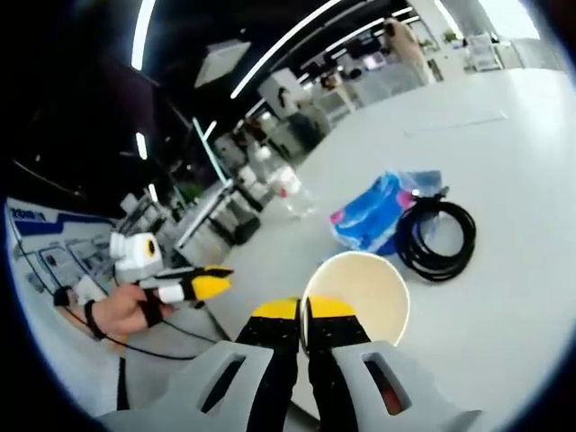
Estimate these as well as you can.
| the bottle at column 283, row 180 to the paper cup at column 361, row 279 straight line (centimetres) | 29.6 |
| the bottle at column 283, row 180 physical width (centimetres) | 5.8 |
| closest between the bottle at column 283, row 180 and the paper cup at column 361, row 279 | paper cup |
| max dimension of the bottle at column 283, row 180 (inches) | 7.0 |
